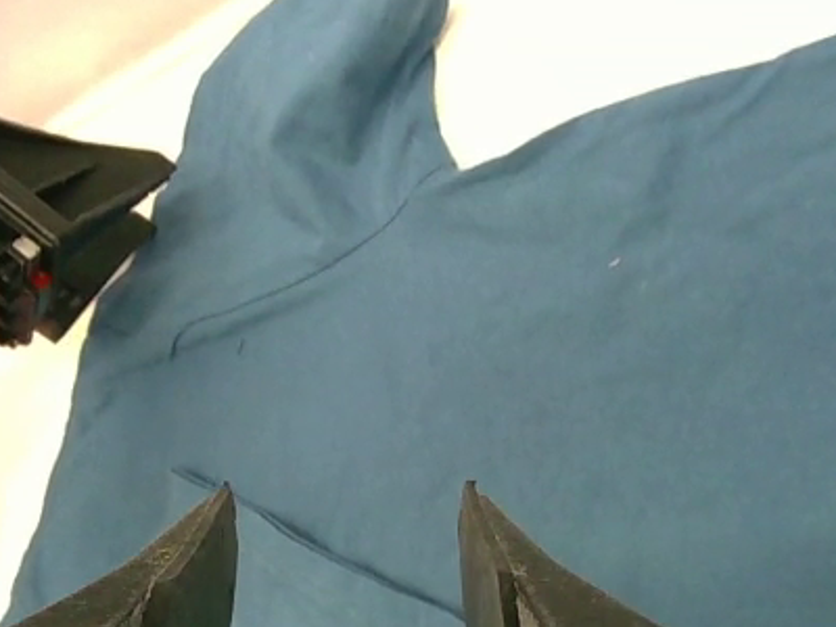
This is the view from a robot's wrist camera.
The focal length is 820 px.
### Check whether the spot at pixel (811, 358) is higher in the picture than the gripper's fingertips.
yes

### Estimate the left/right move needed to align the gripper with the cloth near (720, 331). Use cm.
11.1 cm to the right

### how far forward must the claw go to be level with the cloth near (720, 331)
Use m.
0.098 m

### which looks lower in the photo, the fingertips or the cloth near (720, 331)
the fingertips

